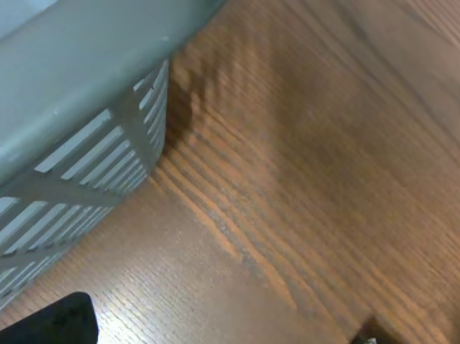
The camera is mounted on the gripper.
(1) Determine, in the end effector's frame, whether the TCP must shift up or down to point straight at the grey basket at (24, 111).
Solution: Up.
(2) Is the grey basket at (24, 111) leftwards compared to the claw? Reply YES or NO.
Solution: YES.
